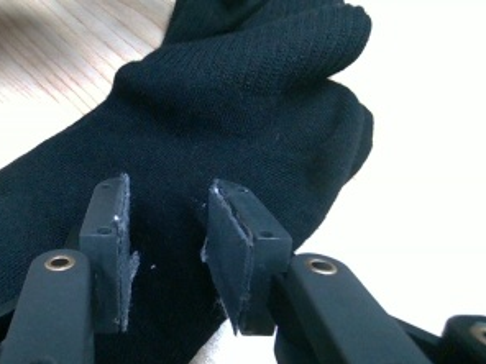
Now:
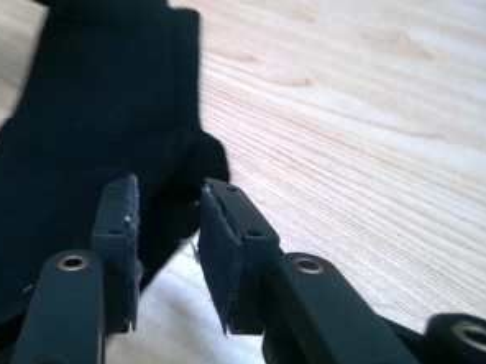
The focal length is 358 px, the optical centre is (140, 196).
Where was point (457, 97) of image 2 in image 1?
out of view
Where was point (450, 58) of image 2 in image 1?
out of view
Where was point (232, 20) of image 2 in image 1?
out of view
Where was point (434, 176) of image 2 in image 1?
out of view
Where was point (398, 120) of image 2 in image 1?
out of view
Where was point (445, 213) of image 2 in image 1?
out of view
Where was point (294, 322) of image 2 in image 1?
on the gripper
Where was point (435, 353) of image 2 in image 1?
on the gripper
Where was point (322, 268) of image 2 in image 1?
on the gripper
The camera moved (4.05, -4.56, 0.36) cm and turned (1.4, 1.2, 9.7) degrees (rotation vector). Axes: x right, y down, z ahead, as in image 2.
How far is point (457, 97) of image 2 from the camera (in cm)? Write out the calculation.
In image 1: out of view, so can't triangulate
Estimated depth ≈ 18.2 cm
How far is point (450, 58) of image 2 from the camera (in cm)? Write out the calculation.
In image 1: out of view, so can't triangulate
Estimated depth ≈ 20.0 cm
